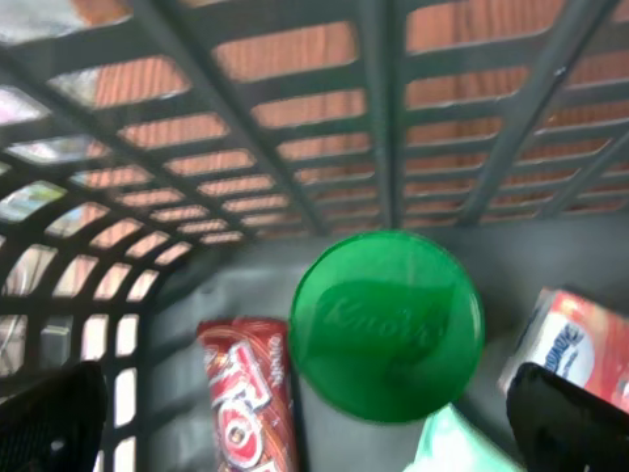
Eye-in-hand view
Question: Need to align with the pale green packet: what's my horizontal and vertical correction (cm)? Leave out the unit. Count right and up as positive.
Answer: 6.8, -9.6

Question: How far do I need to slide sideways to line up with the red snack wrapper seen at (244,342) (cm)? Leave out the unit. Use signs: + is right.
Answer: -3.0

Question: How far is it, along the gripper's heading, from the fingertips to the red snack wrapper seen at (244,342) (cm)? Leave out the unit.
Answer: 9.9

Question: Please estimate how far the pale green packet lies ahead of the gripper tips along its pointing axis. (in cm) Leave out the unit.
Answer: 5.8

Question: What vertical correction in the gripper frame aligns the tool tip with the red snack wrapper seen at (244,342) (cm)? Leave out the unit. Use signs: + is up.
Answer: -7.1

